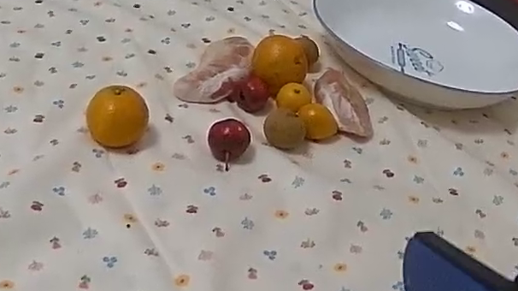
### To touch the orange at (116, 115) and then the red apple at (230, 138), should the gripper travel to the left or right?
Right

### If this photo were mirrored horizontally, would the orange at (116, 115) appear to the left or right of the red apple?
Right

